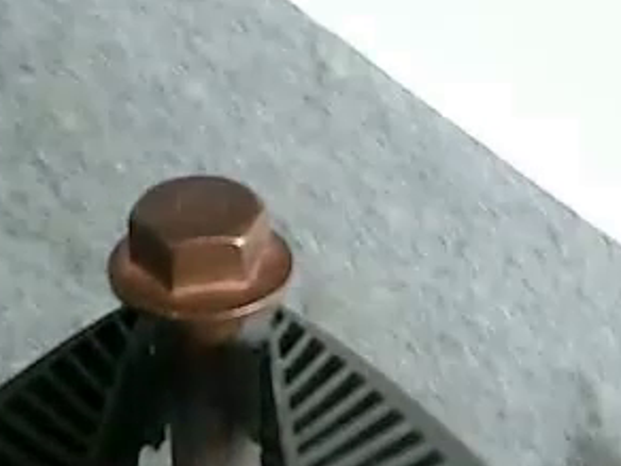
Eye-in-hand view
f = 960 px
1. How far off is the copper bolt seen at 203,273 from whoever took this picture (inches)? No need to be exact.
4 inches.
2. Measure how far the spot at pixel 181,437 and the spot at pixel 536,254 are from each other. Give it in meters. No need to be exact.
0.43 meters.
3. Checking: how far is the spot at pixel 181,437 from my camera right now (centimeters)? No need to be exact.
12 centimeters.
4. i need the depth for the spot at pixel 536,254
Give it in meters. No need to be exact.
0.52 meters.
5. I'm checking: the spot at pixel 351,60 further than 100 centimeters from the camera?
No.
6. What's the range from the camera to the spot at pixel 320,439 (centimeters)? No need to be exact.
10 centimeters.
